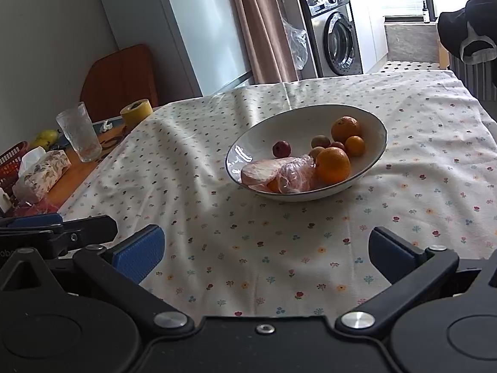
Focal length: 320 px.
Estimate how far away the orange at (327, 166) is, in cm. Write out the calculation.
True size ≈ 3.8 cm
Edge pixels: (315, 169), (349, 161)
Size in pixels = √((349 - 315)² + (169 - 161)²) = 35 px
Distance = focal length · true size / size in pixels = 320 · 3.8 / 35 = 34.7 cm
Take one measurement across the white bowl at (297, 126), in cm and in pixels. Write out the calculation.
True size ≈ 20.0 cm
Edge pixels: (227, 172), (386, 135)
Size in pixels = √((386 - 227)² + (172 - 135)²) = 163 px
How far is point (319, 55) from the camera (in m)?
1.868
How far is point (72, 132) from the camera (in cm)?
62.1
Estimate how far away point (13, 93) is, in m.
1.070
